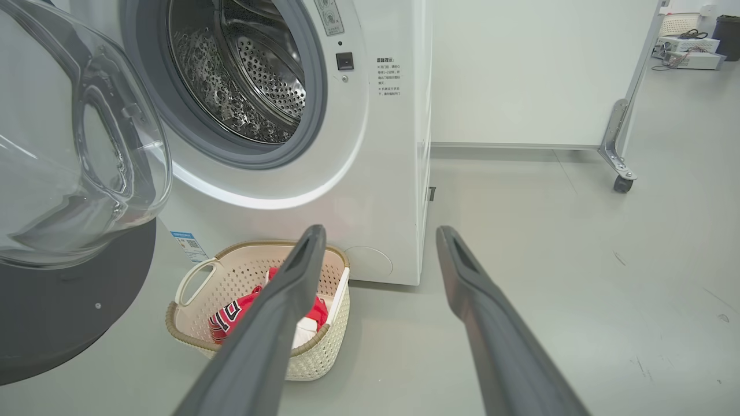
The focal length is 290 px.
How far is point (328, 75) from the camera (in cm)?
35.2
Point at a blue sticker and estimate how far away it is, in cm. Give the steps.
Pixel: (188, 246)
Opposite edges: (180, 231), (201, 261)
Size in pixels = √((201 - 180)² + (261 - 231)²) = 37 px
Actual size ≈ 8.2 cm
Distance = focal length · actual size / size in pixels = 290 · 8.2 / 37 = 64.3 cm
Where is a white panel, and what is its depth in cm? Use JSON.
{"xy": [520, 70], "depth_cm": 76.4}
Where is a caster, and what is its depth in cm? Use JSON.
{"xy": [622, 183], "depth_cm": 73.9}
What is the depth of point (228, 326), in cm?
41.1
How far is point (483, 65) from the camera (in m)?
0.775
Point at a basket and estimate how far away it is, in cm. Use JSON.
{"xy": [254, 246], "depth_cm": 53.7}
